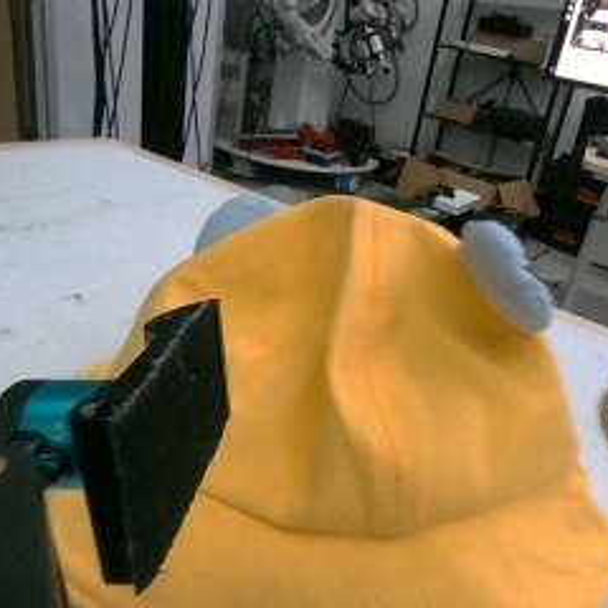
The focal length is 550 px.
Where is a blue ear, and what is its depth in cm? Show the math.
Location: (490, 249)
Endpoints: (471, 221), (538, 328)
Span in pixels = √((538 - 471)² + (328 - 221)²) = 126 px
Real span ≈ 4.3 cm
Distance from the camera = focal length · real span / span in pixels = 550 · 4.3 / 126 = 18.8 cm
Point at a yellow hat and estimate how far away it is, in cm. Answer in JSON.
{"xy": [396, 495], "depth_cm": 16.8}
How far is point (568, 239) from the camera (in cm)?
265.8
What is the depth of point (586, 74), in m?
1.559
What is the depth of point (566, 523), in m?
0.200
